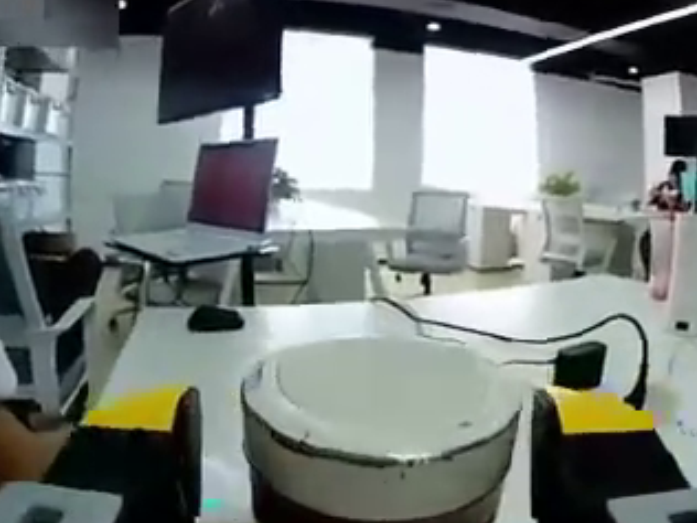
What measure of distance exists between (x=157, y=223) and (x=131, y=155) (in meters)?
2.06

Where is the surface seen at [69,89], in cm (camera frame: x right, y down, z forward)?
(-217.2, -123.0, 293.6)

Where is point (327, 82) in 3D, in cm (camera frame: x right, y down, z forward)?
(-22.4, -184.8, 458.3)

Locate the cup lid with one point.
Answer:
(380, 444)

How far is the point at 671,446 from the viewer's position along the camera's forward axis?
367 mm

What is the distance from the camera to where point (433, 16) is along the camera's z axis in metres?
4.76

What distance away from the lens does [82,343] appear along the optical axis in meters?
1.20

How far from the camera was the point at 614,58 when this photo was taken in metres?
5.09

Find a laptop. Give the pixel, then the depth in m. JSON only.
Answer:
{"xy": [208, 199], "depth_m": 1.180}

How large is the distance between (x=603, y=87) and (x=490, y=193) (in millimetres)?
2295

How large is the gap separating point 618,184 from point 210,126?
5078 mm

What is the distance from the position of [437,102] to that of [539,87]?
140.7 centimetres

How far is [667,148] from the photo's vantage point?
3.18 m

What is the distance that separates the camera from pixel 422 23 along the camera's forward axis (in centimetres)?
479.6

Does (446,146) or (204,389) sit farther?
(446,146)

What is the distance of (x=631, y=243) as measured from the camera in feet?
10.86

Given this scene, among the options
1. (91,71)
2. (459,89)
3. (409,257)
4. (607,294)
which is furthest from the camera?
(459,89)

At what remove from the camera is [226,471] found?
15.59 inches

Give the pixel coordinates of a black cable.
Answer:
(517, 338)

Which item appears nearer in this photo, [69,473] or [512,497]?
[69,473]
